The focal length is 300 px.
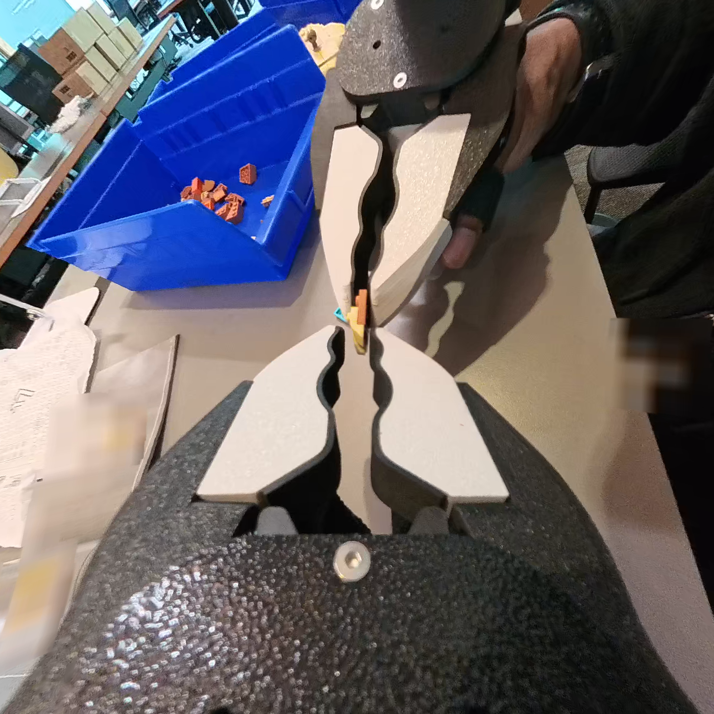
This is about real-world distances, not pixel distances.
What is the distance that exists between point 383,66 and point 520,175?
0.511 feet

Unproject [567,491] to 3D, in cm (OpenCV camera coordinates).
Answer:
(4.5, 2.9, 6.4)

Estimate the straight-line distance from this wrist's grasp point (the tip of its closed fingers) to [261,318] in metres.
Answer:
0.16

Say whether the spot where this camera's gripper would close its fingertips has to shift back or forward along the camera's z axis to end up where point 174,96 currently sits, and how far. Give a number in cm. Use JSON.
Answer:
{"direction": "forward", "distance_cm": 20.1}

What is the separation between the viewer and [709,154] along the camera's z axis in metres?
0.17

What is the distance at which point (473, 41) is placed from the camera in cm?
11.3

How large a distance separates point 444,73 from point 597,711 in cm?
17.5

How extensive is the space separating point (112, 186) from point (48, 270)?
1.85 metres

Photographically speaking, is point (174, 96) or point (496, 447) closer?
point (496, 447)

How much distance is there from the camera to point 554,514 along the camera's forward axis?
60 millimetres

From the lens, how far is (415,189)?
12.6 cm

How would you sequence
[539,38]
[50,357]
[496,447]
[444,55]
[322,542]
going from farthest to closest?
[50,357] → [539,38] → [444,55] → [496,447] → [322,542]

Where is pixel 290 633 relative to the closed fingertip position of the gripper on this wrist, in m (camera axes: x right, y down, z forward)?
(-0.008, 0.049, -0.101)

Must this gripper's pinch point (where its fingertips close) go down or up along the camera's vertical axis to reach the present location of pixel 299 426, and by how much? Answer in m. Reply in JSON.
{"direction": "down", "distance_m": 0.029}

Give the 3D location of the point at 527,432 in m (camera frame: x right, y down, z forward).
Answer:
(0.089, 0.039, 0.156)

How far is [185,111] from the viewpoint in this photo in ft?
1.17

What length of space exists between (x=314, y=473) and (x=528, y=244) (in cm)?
20.8

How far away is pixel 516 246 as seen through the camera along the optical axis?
20.3 centimetres

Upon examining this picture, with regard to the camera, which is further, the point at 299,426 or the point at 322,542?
the point at 299,426

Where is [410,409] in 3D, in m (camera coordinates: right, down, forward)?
(0.015, 0.015, 0.083)

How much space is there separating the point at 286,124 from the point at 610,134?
0.30m

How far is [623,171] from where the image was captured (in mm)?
311

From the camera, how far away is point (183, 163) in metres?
0.42

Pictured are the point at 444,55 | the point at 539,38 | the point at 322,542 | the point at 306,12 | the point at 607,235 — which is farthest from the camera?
the point at 306,12

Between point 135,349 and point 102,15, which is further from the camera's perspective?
point 102,15

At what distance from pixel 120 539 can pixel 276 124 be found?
41.3 cm

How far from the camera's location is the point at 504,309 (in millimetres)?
189
